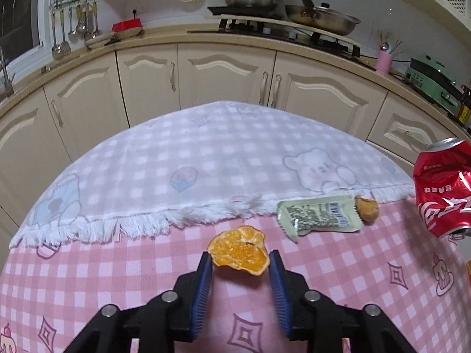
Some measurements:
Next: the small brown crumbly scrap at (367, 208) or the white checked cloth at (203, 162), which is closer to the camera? The small brown crumbly scrap, I think.
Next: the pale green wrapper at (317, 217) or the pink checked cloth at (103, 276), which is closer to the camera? The pink checked cloth, I think.
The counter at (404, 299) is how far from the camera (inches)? 5 inches.
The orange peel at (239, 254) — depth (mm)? It's roughly 125 millimeters from the lens.
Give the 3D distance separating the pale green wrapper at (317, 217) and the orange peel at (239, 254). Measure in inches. They're about 3 inches apart.
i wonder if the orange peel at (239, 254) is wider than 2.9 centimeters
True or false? True
